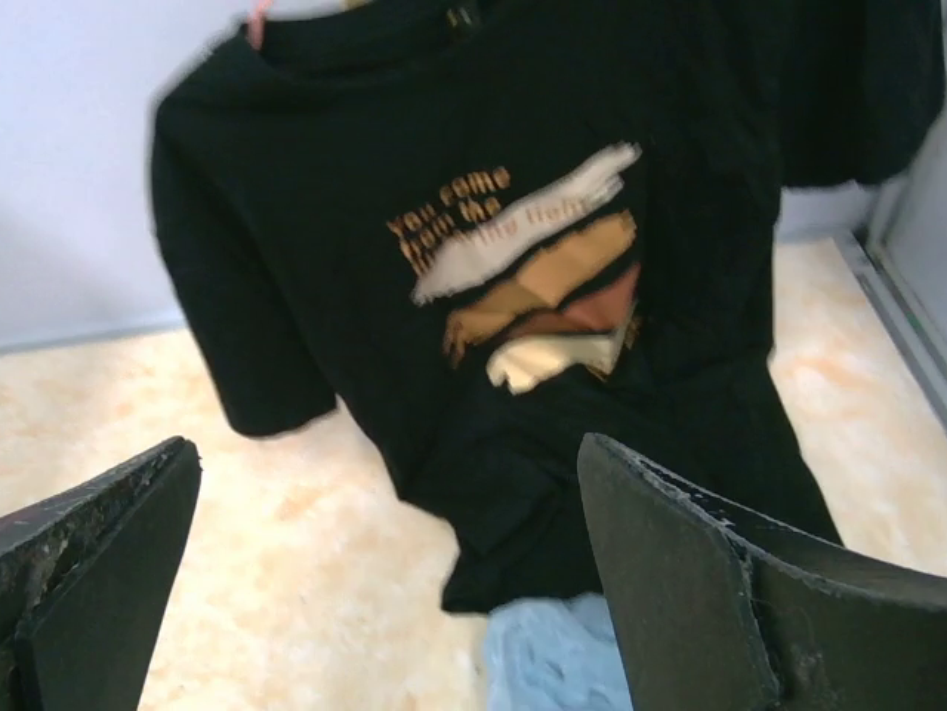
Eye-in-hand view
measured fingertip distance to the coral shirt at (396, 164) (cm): No coral shirt in view.
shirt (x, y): (386, 452)
